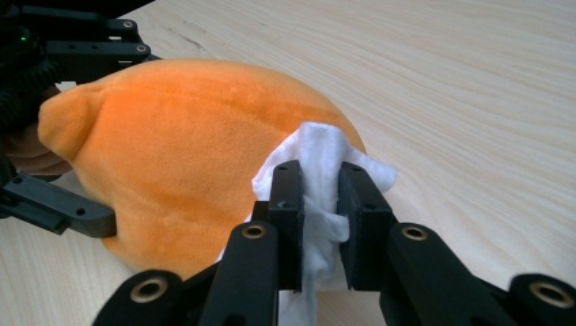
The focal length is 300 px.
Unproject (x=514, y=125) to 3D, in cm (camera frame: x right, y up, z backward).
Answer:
(17.2, 2.8, -22.3)

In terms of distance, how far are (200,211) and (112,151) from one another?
0.053m

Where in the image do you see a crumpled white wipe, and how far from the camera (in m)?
(319, 146), 0.111 m

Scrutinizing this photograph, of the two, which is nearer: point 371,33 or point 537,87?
point 537,87

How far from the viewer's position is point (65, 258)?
205 mm

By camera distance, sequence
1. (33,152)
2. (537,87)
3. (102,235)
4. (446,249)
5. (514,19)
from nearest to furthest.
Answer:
(446,249)
(102,235)
(33,152)
(537,87)
(514,19)

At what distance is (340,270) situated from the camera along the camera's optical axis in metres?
0.088

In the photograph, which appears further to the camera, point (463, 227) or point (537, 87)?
point (537, 87)

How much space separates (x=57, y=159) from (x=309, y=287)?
0.184 m

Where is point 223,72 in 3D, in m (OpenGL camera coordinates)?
(-0.026, 0.037, -0.121)

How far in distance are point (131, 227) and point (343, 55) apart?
0.264m

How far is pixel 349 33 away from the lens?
1.104 feet

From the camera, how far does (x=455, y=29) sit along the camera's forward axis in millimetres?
313

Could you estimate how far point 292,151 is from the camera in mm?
116

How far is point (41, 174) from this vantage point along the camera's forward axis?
0.189m

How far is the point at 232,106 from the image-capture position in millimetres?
114

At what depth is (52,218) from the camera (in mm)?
130

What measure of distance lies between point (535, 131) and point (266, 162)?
21.8cm
